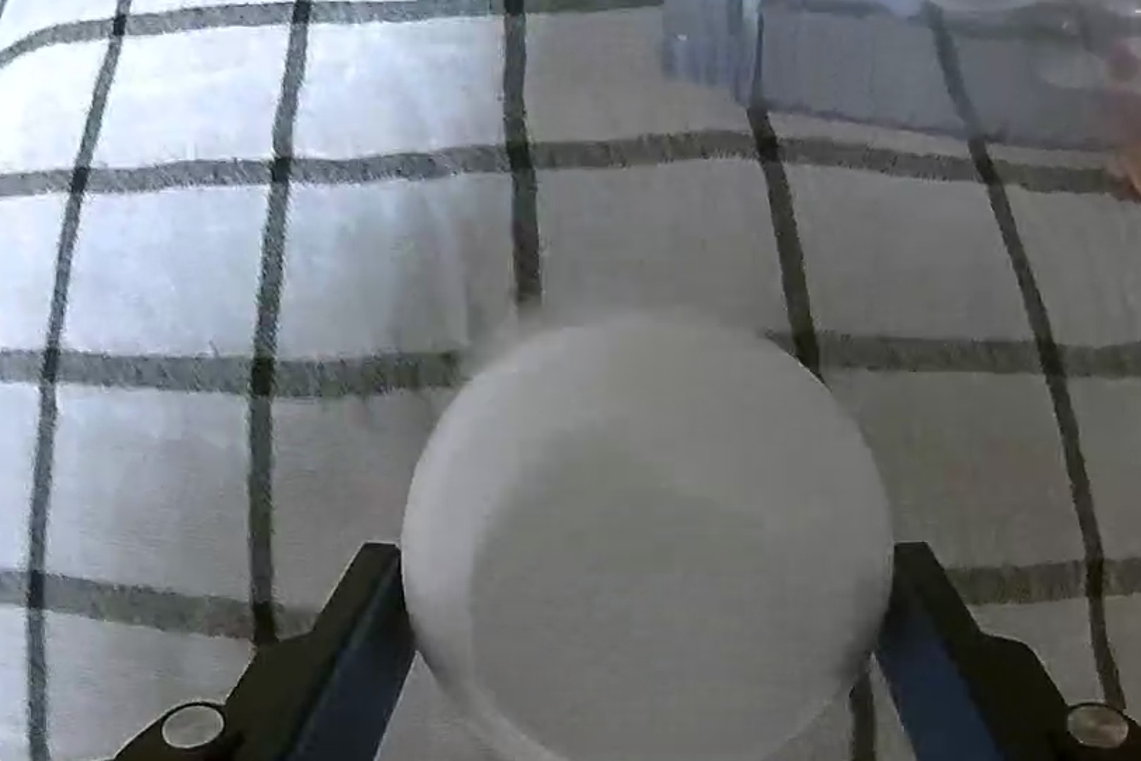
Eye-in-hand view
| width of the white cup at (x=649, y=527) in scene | 5.9 cm |
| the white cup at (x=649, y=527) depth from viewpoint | 9.7 cm |
